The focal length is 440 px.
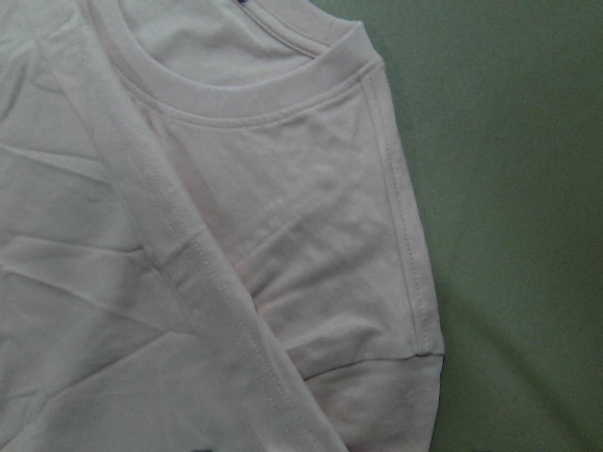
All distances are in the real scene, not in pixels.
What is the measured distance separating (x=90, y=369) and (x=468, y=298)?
17.0 cm

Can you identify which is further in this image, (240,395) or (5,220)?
(5,220)

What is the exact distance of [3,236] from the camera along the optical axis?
211 millimetres

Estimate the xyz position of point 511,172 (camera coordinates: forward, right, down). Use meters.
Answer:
(0.191, 0.091, -0.023)

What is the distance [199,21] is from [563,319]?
0.704 feet

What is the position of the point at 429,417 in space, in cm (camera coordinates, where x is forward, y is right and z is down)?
(18.0, 5.2, 8.0)

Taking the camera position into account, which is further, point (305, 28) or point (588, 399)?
point (305, 28)

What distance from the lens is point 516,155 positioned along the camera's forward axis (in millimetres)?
192

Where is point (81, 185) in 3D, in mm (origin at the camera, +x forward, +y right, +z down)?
(210, -107, -19)

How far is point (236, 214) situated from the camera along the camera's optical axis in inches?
7.88

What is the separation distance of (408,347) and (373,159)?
0.084m

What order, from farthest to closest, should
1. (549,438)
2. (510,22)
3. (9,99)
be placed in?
(9,99), (510,22), (549,438)

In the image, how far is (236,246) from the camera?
0.651 ft

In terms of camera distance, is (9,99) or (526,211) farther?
(9,99)

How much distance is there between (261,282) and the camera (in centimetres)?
19.5

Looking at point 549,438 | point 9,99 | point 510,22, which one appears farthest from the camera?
point 9,99

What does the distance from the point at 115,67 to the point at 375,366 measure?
18.9cm

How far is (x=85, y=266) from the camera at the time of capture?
8.03 inches

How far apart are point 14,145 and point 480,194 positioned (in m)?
0.225

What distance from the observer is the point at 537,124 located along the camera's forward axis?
19.3cm

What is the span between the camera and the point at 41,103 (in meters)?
0.219

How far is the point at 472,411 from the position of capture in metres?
0.179

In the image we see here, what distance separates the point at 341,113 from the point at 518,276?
0.105 m
